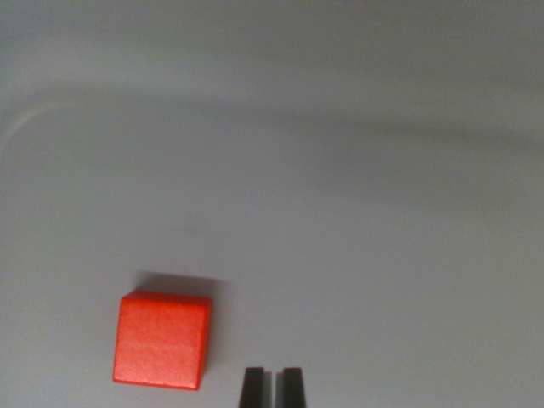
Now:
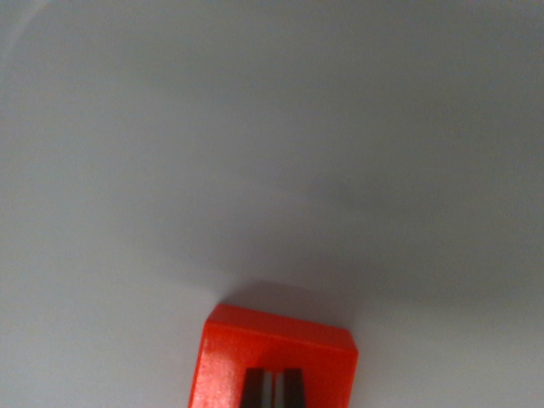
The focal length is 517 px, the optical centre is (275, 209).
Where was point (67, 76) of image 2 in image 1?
[37, 164]
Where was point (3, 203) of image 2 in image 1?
[4, 241]
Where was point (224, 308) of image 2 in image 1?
[136, 293]
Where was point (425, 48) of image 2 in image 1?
[241, 137]
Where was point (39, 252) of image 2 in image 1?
[26, 268]
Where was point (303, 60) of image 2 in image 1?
[173, 147]
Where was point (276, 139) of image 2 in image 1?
[161, 193]
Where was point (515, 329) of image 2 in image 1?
[305, 292]
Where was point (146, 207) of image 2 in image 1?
[88, 237]
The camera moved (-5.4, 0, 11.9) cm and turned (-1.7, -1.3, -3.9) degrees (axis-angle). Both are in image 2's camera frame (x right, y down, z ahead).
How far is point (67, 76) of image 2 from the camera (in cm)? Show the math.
Match in image 1: (37, 164)
Lens distortion: small
Without the rotation = (37, 164) rotated by (1.7, 1.3, 3.9) degrees = (54, 133)
Shift in y = 133 - 76 = 57 px
Pixels from centre = 133 - 209 = -76 px
Depth = (focal length * move down - pixels from centre * move ahead) / shift = (517 * 0 - (-76) * 11.9) / 57 = (0 - (-904.4)) / 57 = 904.4 / 57 = 15.9 cm
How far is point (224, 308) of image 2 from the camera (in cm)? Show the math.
Match in image 1: (136, 293)
Lens distortion: small
Without the rotation = (136, 293) rotated by (1.7, 1.3, 3.9) degrees = (144, 268)
Shift in x = 144 - 224 = -80 px
Pixels from centre = 144 - 275 = -131 px
Depth = (focal length * move right - pixels from centre * move ahead) / shift = (517 * (-5.4) - (-131) * 11.9) / (-80) = (-2791.8 - (-1558.9)) / (-80) = -1232.9 / (-80) = 15.4 cm
